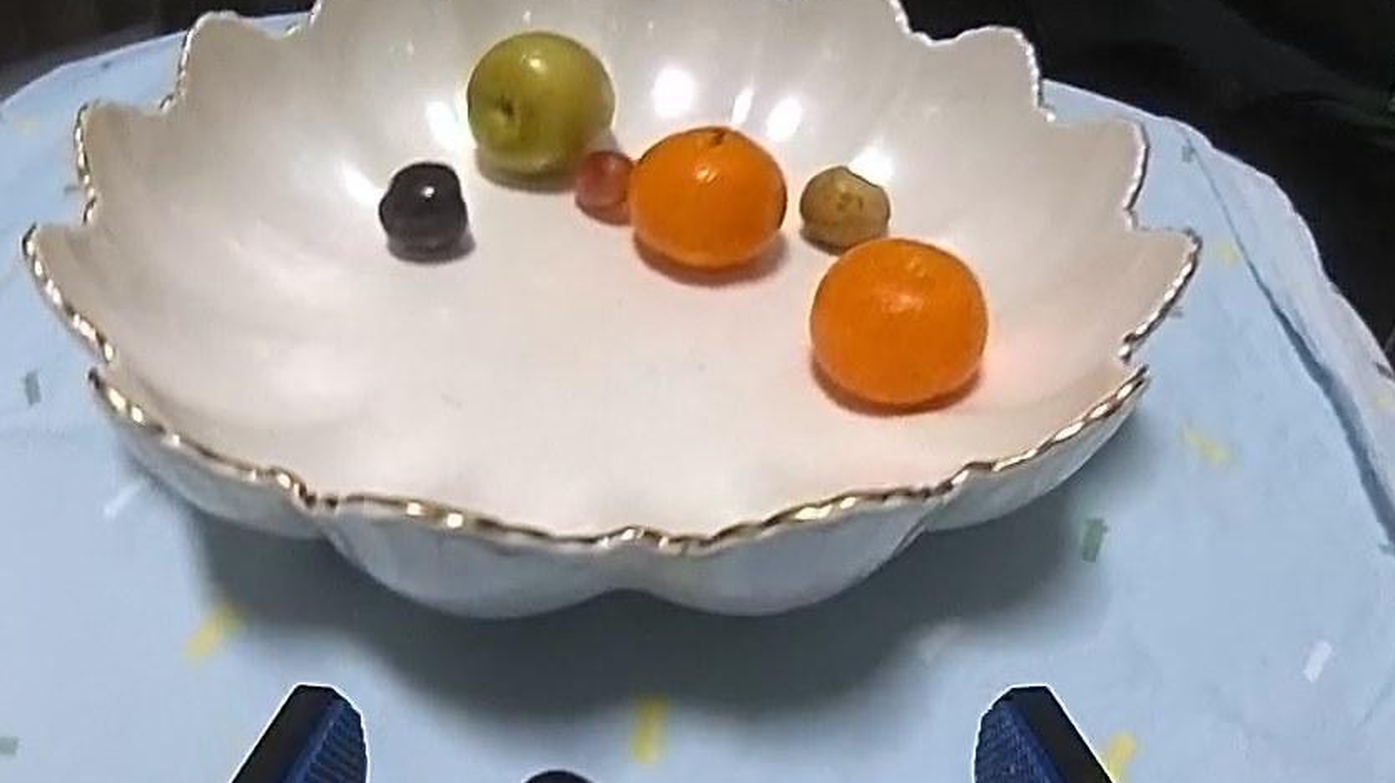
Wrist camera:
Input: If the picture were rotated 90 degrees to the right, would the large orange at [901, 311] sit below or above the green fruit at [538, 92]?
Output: below
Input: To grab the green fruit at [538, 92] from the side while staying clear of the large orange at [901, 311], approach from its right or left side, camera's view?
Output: left
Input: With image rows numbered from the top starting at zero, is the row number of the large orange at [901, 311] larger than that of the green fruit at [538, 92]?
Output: yes
